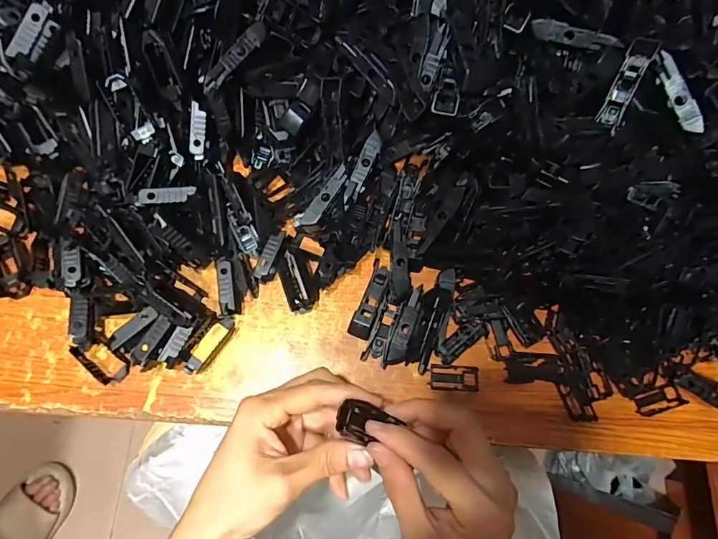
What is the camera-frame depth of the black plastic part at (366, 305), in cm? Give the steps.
Edge pixels: (384, 265), (356, 337)
Real span parallel to the image plane: about 6.4 cm
Span in pixels = sqrt((384 - 356)^2 + (337 - 265)^2) = 77 px
Focal length: about 420 px
Depth = focal length * real span / span in pixels = 420 * 6.4 / 77 = 34.9 cm
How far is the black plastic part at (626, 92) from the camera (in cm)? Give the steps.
Edge pixels: (649, 39), (603, 125)
Real span parallel to the image plane: about 7.4 cm
Span in pixels = sqrt((649 - 603)^2 + (125 - 39)^2) = 98 px
Depth = focal length * real span / span in pixels = 420 * 7.4 / 98 = 31.7 cm
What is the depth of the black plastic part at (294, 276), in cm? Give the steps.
Edge pixels: (285, 249), (306, 312)
Real span parallel to the image plane: about 5.6 cm
Span in pixels = sqrt((306 - 285)^2 + (312 - 249)^2) = 66 px
Depth = focal length * real span / span in pixels = 420 * 5.6 / 66 = 35.6 cm
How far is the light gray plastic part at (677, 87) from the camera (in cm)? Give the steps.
Edge pixels: (659, 51), (702, 133)
Real span parallel to the image plane: about 6.8 cm
Span in pixels = sqrt((702 - 659)^2 + (133 - 51)^2) = 93 px
Depth = focal length * real span / span in pixels = 420 * 6.8 / 93 = 30.7 cm
